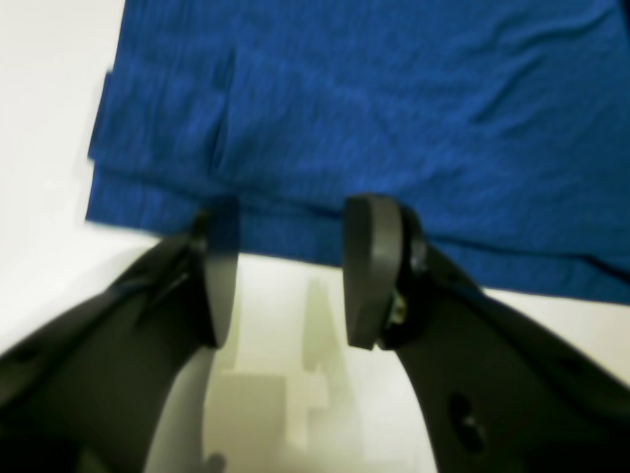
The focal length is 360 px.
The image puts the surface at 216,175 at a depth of 17.0 cm.
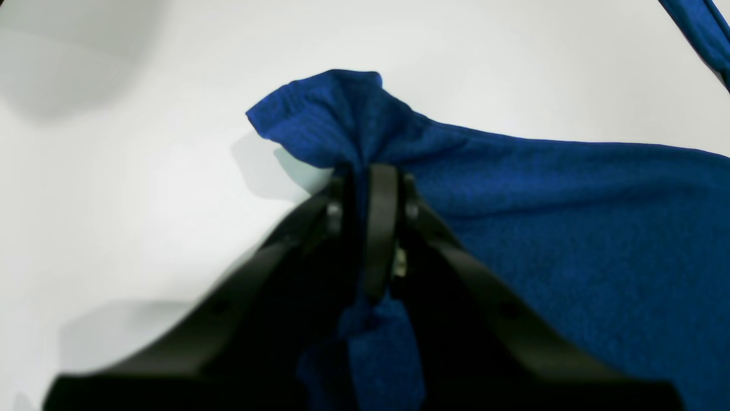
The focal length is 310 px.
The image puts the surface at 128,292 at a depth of 12.5 cm.
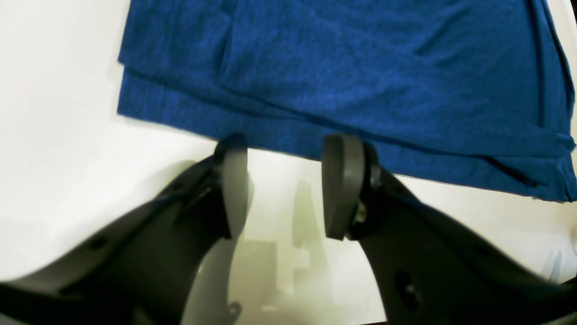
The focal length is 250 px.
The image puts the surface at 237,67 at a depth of 15.7 cm.
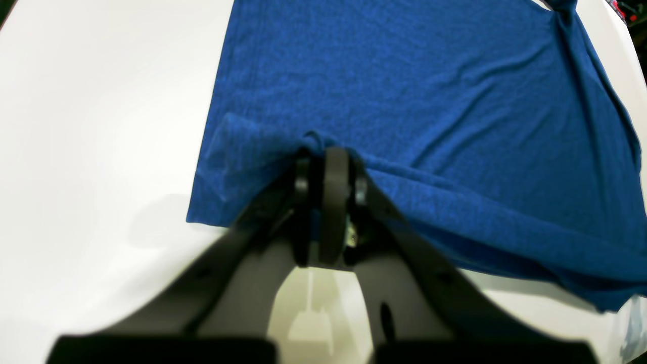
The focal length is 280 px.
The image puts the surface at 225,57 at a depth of 20.8 cm.
